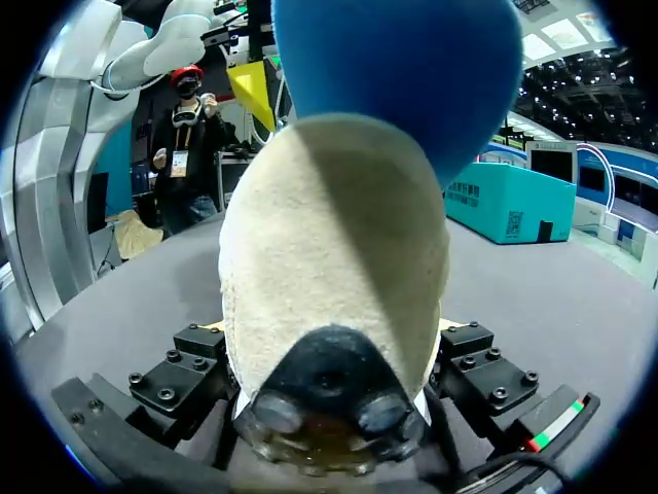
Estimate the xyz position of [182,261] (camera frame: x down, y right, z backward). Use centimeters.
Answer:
(3.5, -20.8, -24.8)

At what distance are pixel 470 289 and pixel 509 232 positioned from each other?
0.692 feet

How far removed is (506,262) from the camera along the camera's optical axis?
23.6cm

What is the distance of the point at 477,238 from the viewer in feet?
1.114

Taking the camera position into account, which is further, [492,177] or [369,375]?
[492,177]

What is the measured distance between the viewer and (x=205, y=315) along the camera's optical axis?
0.151 m

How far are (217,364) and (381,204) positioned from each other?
0.251 feet

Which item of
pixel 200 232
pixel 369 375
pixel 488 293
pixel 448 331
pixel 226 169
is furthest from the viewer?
pixel 226 169

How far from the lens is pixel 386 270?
0.170ft

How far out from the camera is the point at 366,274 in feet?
0.167

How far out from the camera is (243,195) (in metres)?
0.057

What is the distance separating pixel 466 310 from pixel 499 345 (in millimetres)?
50

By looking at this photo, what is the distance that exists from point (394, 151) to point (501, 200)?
0.363m

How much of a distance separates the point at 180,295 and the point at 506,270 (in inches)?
15.07

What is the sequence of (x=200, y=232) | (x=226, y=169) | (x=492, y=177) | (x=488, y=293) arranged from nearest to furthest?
(x=488, y=293)
(x=492, y=177)
(x=200, y=232)
(x=226, y=169)

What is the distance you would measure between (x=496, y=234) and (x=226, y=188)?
223.7cm

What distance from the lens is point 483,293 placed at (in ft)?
0.582

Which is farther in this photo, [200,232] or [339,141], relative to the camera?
[200,232]

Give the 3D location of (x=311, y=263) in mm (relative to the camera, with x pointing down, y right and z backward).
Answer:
(6, -5, -51)

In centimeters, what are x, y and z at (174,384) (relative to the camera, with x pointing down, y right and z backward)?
(4.4, -4.8, -4.1)

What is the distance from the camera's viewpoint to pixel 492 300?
0.539ft

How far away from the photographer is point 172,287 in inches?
7.28
